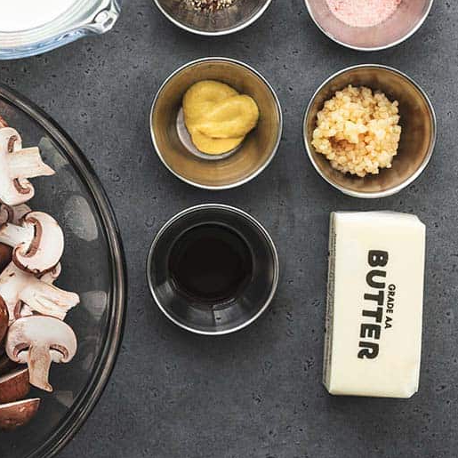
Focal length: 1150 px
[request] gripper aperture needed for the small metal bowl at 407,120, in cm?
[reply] 6.1 cm
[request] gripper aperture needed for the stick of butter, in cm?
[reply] 4.3 cm
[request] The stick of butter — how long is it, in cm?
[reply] 8.3 cm
